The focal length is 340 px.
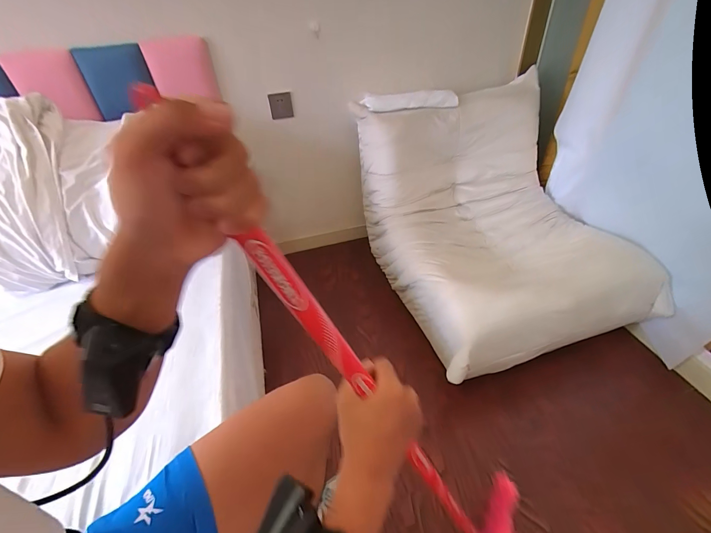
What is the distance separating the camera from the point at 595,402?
110.4cm

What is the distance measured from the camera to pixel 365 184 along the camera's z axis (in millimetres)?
1492

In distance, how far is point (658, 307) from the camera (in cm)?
112.7

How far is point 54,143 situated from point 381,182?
1043mm

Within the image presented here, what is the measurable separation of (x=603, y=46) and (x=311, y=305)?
149.7cm

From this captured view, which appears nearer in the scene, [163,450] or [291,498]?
[291,498]

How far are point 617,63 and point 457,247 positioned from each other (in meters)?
0.83

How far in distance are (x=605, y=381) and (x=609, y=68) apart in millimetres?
1087

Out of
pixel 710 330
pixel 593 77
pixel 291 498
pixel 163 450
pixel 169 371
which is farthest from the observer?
pixel 593 77

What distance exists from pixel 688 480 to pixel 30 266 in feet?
6.06

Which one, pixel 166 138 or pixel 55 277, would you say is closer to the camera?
pixel 166 138

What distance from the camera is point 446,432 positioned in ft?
3.36

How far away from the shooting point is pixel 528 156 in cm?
152.7

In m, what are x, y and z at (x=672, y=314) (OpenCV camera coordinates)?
(1.032, 0.155, 1.110)

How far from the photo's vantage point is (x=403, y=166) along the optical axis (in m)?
1.45

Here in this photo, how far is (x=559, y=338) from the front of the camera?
1.03 m

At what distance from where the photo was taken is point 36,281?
89.8 cm

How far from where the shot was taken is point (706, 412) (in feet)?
3.42

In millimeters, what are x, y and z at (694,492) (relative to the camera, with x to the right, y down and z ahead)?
(914, 609, 918)

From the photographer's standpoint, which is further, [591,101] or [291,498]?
[591,101]

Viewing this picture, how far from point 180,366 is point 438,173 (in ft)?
4.01

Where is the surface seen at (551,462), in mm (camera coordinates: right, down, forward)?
(551, 551, 958)

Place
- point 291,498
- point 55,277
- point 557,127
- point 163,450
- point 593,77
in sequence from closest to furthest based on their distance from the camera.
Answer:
point 291,498 → point 163,450 → point 55,277 → point 593,77 → point 557,127
